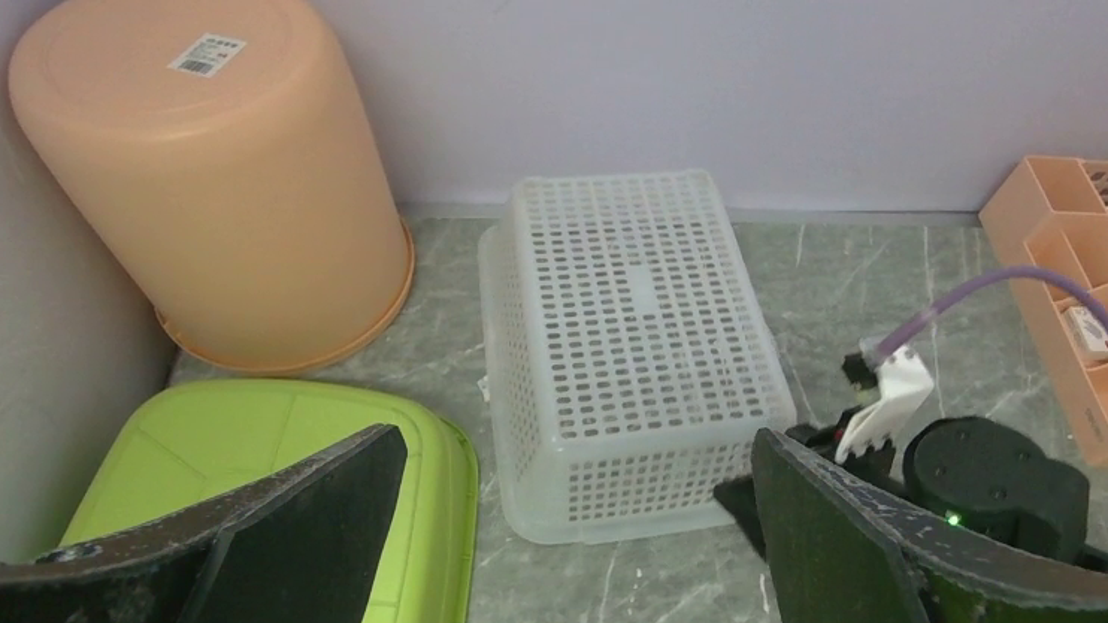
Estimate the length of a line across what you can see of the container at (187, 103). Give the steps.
Actual size ≈ 21.7 cm
Edges: (108, 247), (349, 76)
Apparent size = √((349 - 108)² + (247 - 76)²) = 296 px
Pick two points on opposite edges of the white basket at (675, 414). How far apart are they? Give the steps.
Actual size ≈ 32.0 cm
Edges: (619, 177), (655, 533)
Apparent size = √((655 - 619)² + (533 - 177)²) = 358 px
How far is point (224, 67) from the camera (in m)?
0.423
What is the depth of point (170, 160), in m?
0.400
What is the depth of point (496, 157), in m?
0.662
